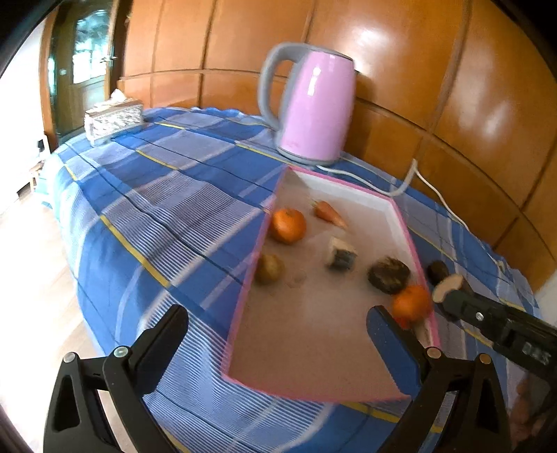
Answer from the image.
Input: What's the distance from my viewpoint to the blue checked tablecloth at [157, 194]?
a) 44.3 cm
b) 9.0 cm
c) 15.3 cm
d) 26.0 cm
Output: d) 26.0 cm
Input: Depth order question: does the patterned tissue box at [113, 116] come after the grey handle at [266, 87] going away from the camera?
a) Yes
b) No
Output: a) Yes
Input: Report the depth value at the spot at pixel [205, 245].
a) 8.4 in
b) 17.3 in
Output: a) 8.4 in
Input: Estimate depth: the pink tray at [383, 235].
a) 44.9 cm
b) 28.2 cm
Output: b) 28.2 cm
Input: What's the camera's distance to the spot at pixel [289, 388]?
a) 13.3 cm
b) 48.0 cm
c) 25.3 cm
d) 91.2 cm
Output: a) 13.3 cm
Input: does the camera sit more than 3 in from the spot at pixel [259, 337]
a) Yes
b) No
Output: a) Yes
